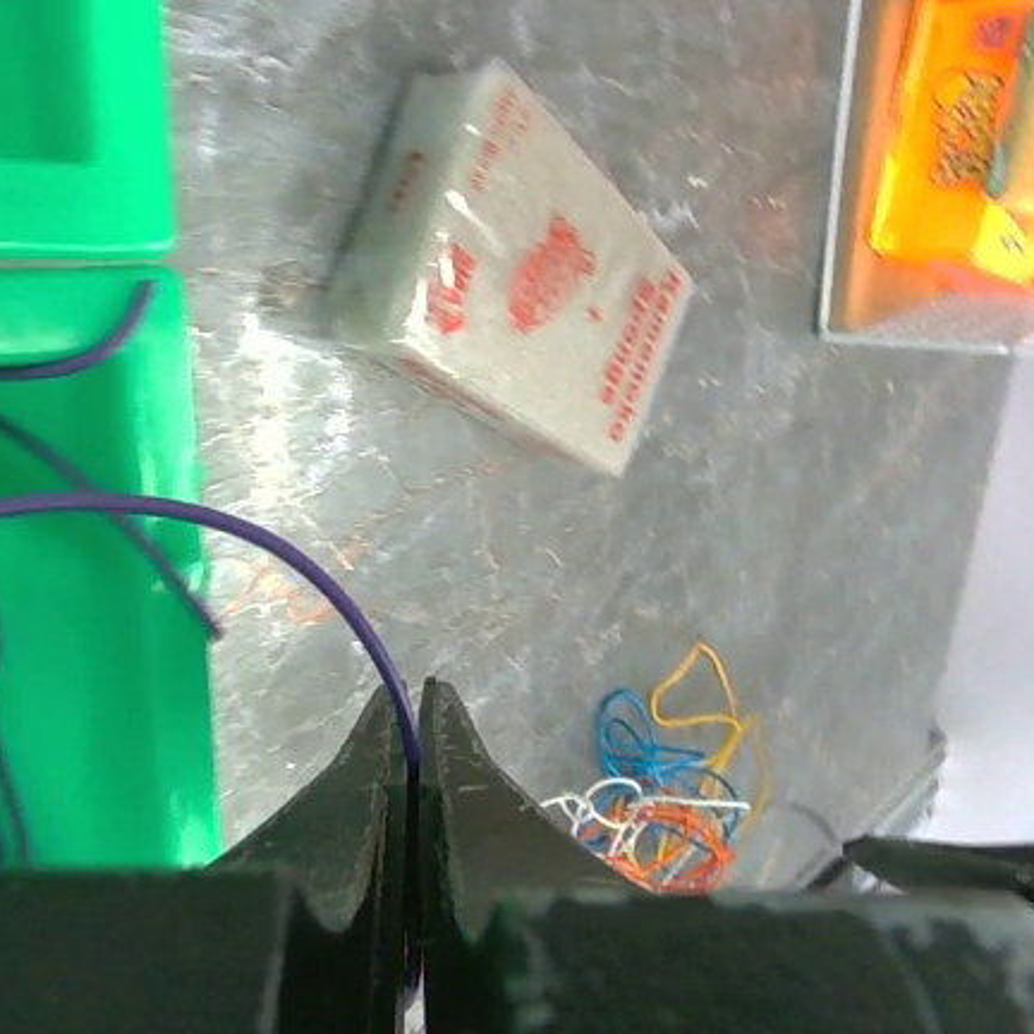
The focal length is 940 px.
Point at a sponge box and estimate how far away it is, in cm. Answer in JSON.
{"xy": [499, 276], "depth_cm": 22.9}
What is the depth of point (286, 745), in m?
0.258
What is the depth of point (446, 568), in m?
0.285
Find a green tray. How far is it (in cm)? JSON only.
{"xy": [101, 695], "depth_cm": 14.0}
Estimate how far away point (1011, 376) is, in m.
0.659
